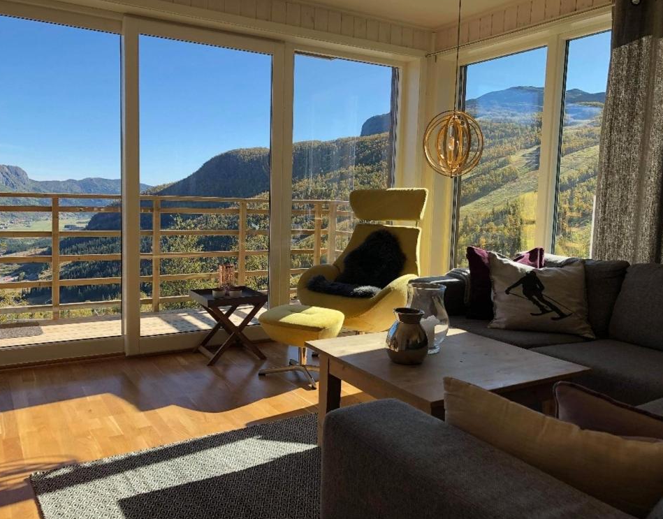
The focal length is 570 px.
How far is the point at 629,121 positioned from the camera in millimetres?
3340

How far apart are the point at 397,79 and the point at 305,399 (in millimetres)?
3155

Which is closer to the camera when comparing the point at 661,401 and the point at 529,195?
the point at 661,401

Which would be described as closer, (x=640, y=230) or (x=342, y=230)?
(x=640, y=230)

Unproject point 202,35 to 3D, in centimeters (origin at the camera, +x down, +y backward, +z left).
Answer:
(-161, -409, 93)

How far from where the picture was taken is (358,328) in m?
3.82

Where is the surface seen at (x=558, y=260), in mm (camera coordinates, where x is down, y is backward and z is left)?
(4, -3465, -1387)

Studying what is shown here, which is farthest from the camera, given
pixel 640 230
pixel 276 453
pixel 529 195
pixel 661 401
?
pixel 529 195

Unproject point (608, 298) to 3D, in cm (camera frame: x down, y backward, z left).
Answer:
(21, -311, -152)

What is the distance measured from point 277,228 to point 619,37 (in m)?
2.68

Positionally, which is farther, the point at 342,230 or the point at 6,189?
the point at 342,230

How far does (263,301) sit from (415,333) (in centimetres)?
191

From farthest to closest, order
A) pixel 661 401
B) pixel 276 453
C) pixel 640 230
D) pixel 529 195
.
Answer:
pixel 529 195
pixel 640 230
pixel 276 453
pixel 661 401

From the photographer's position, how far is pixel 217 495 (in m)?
2.20

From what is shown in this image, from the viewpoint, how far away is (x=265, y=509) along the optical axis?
6.94ft

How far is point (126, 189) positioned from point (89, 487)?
2.25 m

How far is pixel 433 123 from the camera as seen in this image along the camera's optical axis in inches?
194

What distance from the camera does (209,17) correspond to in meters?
3.94

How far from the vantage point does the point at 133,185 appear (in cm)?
397

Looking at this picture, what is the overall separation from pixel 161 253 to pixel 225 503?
95.8 inches

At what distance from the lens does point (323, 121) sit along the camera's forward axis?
470 cm

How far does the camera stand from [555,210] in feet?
13.5

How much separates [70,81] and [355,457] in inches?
138
